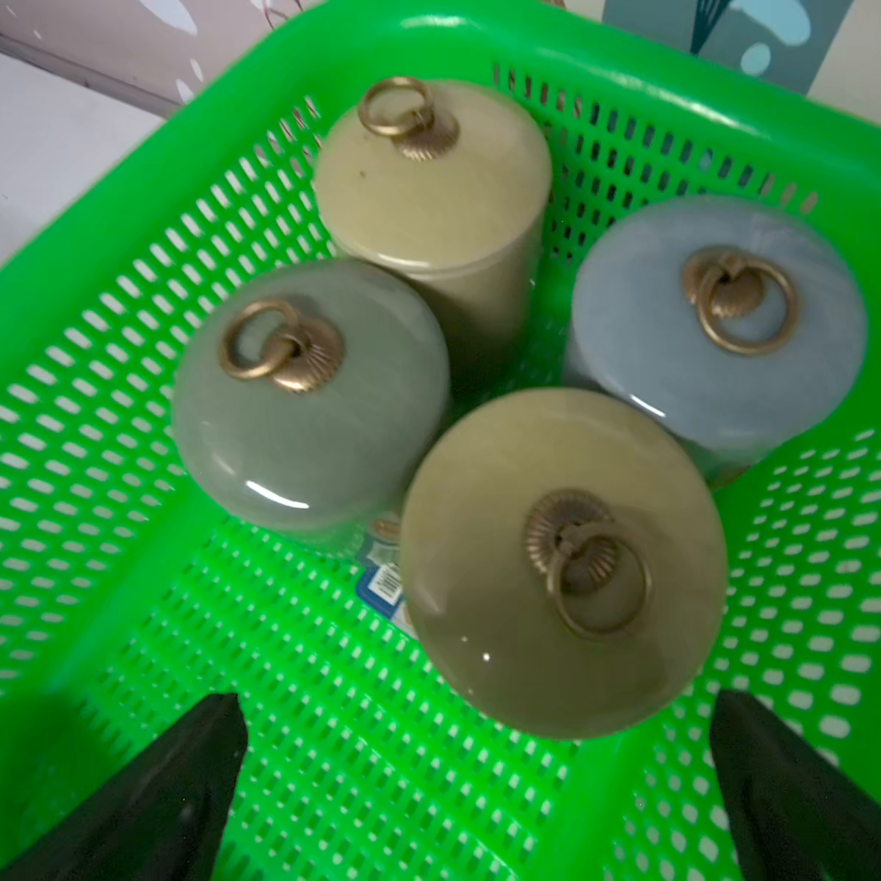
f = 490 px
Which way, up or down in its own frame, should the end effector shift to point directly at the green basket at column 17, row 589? down
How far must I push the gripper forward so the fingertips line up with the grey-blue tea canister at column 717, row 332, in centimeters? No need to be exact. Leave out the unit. 6
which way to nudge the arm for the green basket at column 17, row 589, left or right left
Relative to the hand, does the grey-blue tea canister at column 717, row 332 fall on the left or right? right
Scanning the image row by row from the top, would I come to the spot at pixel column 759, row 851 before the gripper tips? no
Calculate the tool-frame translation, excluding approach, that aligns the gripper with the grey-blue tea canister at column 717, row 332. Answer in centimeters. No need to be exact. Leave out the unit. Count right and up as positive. (6, 5)
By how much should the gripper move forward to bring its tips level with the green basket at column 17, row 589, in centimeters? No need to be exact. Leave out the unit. 7
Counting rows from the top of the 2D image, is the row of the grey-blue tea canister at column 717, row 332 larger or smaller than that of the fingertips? smaller
